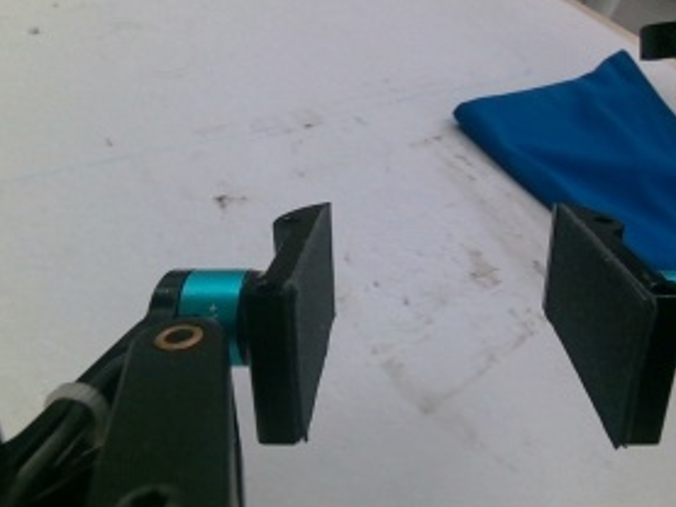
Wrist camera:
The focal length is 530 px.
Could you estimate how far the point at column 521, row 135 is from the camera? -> 30.9 cm
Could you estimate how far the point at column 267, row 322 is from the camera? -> 8.0 cm
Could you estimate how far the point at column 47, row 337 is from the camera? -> 17.4 cm
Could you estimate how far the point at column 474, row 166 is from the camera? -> 29.0 cm
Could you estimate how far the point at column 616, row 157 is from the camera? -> 31.9 cm
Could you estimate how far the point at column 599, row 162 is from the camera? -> 30.9 cm
